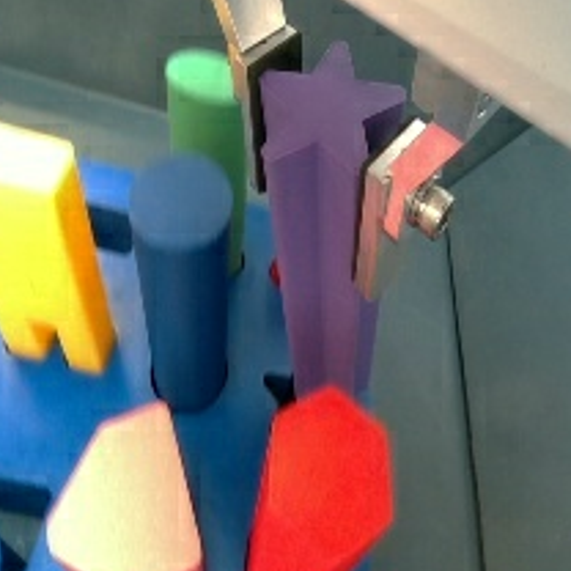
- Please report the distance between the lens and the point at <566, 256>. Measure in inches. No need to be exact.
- The distance from the camera to the point at <566, 256> is 12 inches.
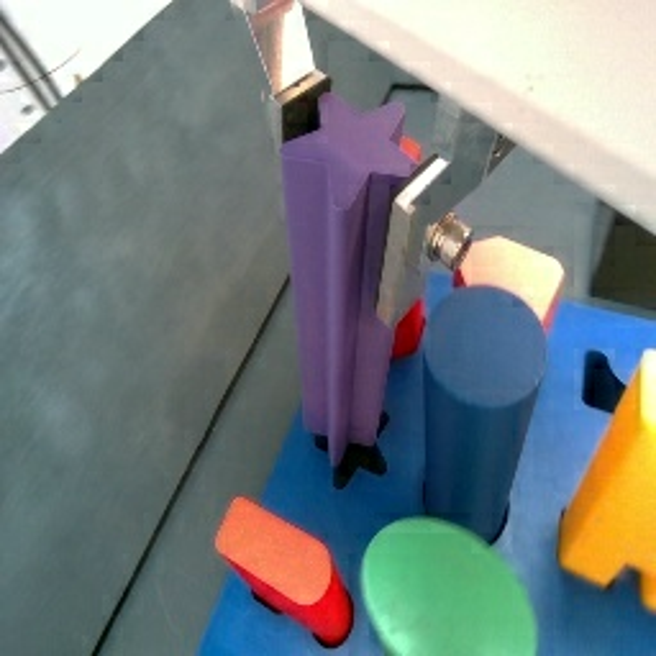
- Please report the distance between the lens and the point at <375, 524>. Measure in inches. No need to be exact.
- The distance from the camera to the point at <375, 524> is 8 inches.
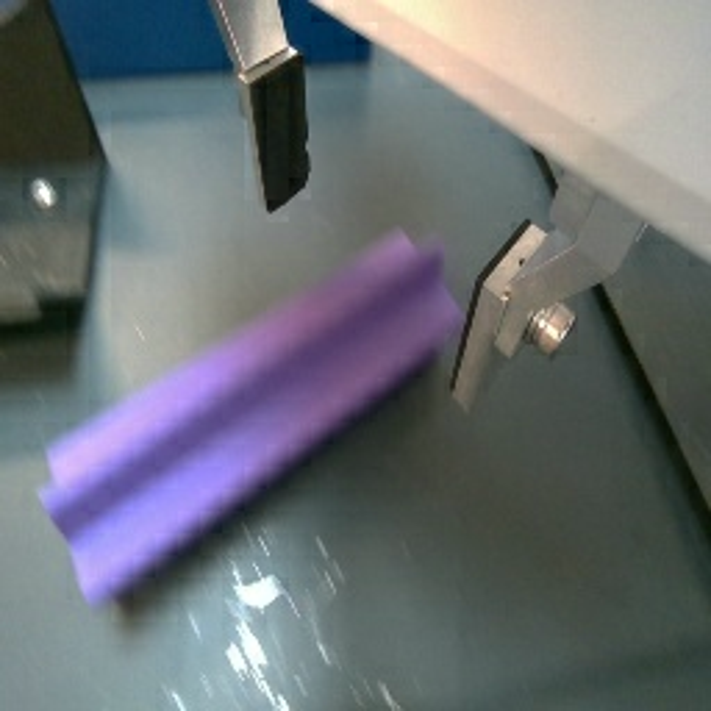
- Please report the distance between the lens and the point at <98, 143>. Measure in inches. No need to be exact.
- The distance from the camera to the point at <98, 143> is 9 inches.
